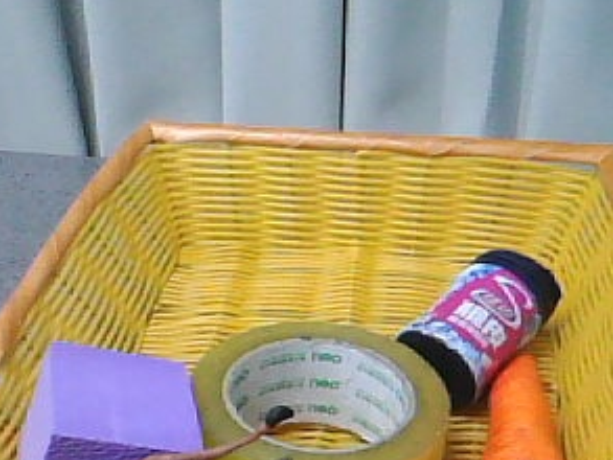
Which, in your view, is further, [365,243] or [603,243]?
[365,243]

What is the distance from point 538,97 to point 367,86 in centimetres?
11.5

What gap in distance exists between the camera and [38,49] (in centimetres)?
74.2

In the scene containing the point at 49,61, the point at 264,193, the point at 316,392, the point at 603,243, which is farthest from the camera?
the point at 49,61

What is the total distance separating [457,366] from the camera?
18.73 inches

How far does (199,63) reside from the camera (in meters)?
0.748

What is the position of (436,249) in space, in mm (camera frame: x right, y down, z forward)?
(77, 12, 621)

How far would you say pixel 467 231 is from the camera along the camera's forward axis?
0.617 meters

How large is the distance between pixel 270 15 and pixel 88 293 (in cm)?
26.9

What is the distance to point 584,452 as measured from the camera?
0.442 metres

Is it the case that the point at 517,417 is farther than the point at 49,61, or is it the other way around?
the point at 49,61

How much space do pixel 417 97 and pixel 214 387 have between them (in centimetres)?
36.3

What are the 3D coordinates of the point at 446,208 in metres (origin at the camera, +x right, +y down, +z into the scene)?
(0.082, -0.013, 0.613)

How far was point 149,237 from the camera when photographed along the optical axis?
23.50 inches

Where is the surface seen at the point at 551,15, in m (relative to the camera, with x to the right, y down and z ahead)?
(0.156, -0.136, 0.685)

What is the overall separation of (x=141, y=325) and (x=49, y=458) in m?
0.188

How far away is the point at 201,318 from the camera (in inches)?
22.23

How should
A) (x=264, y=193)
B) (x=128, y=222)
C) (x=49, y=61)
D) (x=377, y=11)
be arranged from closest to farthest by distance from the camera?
(x=128, y=222), (x=264, y=193), (x=377, y=11), (x=49, y=61)

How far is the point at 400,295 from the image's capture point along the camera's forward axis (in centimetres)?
58.4

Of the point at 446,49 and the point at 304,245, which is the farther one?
the point at 446,49

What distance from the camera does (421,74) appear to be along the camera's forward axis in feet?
2.379

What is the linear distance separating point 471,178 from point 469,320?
141 mm

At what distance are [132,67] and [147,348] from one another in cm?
27.8
